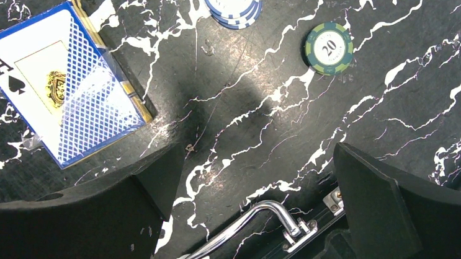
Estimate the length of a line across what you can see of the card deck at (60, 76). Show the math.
Physical span ≈ 9.1 cm
Opposite edges: (26, 20), (103, 148)
Span in pixels = sqrt((103 - 26)^2 + (148 - 20)^2) = 149 px
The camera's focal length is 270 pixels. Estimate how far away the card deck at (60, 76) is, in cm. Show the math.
Distance from the camera = focal length * physical span / span in pixels = 270 * 9.1 / 149 = 16.5 cm
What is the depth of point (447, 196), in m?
0.07
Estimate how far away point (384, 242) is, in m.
0.09
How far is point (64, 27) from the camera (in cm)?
16.8
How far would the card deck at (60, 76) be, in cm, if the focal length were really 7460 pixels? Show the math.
Distance from the camera = focal length * physical span / span in pixels = 7460 * 9.1 / 149 = 455.6 cm
